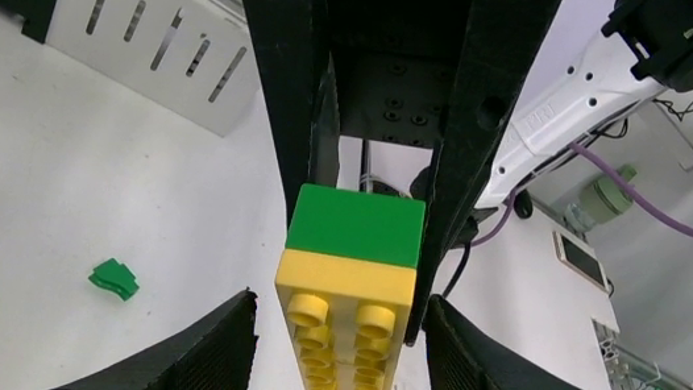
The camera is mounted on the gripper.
What's the range from the camera to the yellow brick? Tell me briefly. Estimated at 129 millimetres.
Depth to the rack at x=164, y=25, please. Tell me briefly. 469 millimetres or so.
Which side of the fingers is the rack on, and how far over? Tell me briefly. Should be 178 millimetres left.
